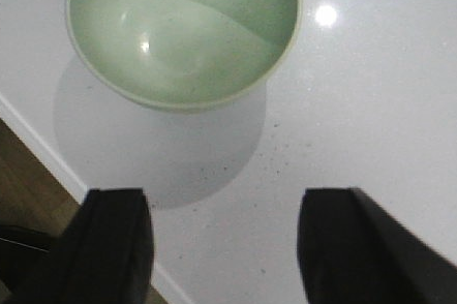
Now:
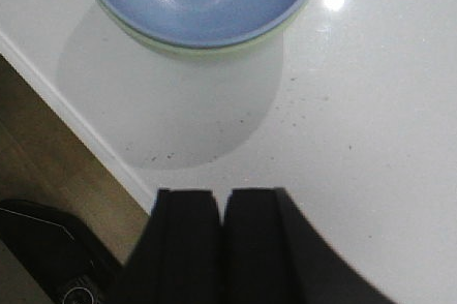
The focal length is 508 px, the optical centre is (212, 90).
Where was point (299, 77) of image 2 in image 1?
[281, 125]
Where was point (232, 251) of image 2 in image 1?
on the gripper
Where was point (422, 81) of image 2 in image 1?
[401, 129]
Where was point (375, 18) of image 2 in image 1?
[355, 65]
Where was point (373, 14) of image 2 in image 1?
[353, 62]
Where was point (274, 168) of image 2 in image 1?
[257, 218]
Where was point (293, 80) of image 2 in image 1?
[275, 129]
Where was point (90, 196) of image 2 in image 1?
hidden
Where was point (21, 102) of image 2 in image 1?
hidden
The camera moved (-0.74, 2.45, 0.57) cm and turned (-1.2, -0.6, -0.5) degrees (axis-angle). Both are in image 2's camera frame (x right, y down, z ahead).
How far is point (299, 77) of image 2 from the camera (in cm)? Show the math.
Same point in image 1: (281, 125)
Lens distortion: small
With the camera's turn undone = (281, 125) rotated by (1.2, 0.6, 0.5) degrees = (286, 115)
Disparity in y = 115 - 77 = 38 px
Pixels from centre = 115 - 90 = 25 px
Depth = (focal length * move down - pixels from centre * move ahead) / disparity = (508 * 2.45 - 25 * 0.57) / 38 = (1244.6 - 14.25) / 38 = 1230.35 / 38 = 32.4 cm
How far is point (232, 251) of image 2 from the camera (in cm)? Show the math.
Same point in image 1: it moves with the camera, so can't triangulate
Depth: about 9.4 cm
